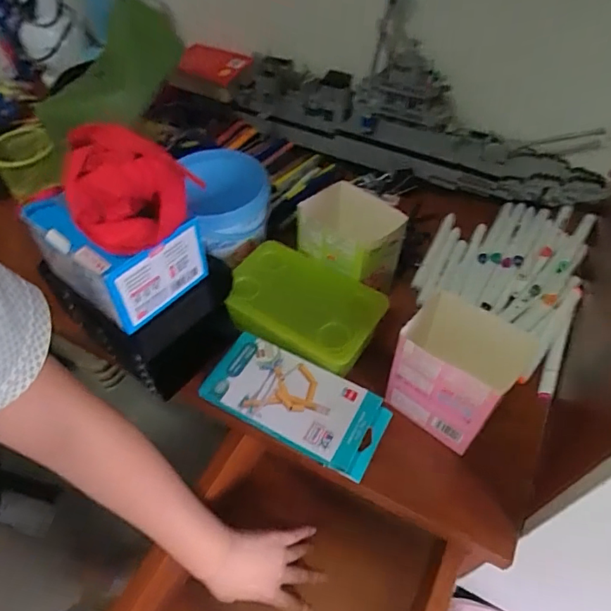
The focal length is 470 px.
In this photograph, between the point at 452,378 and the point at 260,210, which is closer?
the point at 452,378

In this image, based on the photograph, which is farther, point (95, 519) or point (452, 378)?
point (95, 519)

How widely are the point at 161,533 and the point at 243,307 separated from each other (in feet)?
0.748

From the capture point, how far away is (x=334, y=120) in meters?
0.759

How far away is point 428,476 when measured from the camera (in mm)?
471

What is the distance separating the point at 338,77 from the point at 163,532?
2.178 feet

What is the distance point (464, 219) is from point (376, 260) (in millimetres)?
290

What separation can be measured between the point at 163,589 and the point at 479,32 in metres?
1.069

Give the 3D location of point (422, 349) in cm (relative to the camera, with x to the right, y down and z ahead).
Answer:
(10.2, 3.8, 40.9)

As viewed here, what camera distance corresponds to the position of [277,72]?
768mm

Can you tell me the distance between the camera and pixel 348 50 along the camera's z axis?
1.039 metres

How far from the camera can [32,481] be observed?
1.131 m

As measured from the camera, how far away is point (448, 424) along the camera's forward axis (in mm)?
454

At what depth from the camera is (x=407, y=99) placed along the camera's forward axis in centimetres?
67.6

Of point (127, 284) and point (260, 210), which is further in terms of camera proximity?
point (260, 210)

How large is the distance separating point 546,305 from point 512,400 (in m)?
0.139

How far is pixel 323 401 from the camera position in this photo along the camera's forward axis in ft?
1.537

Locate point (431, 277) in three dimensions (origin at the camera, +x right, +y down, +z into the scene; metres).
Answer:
(0.166, -0.037, 0.624)

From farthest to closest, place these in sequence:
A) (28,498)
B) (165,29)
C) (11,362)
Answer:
(28,498), (165,29), (11,362)

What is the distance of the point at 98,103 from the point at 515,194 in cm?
56.6

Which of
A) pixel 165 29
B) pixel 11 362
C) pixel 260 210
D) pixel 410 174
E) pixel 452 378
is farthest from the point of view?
pixel 165 29

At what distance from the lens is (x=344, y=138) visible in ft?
2.449

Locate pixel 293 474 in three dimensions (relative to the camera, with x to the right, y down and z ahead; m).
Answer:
(-0.016, 0.224, 0.626)
